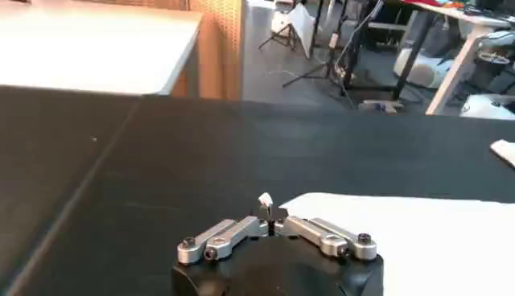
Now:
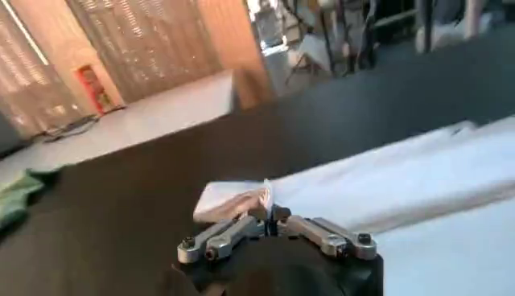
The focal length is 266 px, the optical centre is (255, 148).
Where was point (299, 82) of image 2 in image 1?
[273, 50]
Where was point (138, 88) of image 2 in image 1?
out of view
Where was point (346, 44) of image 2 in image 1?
[336, 35]
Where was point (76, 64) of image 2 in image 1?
out of view
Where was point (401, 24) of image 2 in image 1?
[389, 34]
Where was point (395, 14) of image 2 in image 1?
[389, 22]
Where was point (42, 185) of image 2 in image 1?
out of view
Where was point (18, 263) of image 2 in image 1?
out of view
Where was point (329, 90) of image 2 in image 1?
[314, 119]
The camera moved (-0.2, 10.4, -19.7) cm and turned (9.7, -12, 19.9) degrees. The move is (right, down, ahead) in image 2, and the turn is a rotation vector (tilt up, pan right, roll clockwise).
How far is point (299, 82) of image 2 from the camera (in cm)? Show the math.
In image 1: (273, 50)
Lens distortion: small
Corrected for the turn = (273, 50) rotated by (-9.7, 12, -19.9) degrees = (301, 87)
Parallax in y = 87 - 82 = 5 px, too small to triangulate
Estimated depth ≈ 336.6 cm
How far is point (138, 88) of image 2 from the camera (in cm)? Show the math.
In image 1: out of view, so can't triangulate
Estimated depth ≈ 132.7 cm
